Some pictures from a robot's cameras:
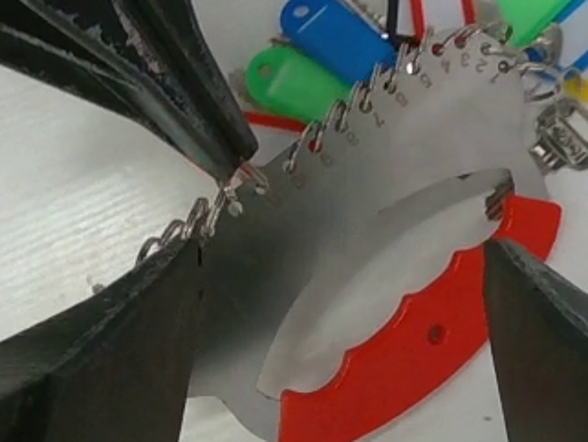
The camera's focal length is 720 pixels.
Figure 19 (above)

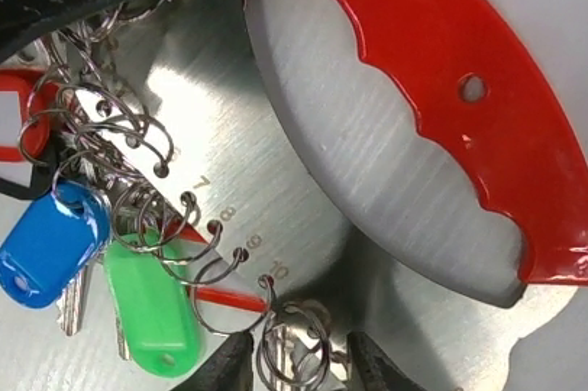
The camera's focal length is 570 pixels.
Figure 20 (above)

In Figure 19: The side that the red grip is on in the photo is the right.
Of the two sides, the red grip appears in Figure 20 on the right.
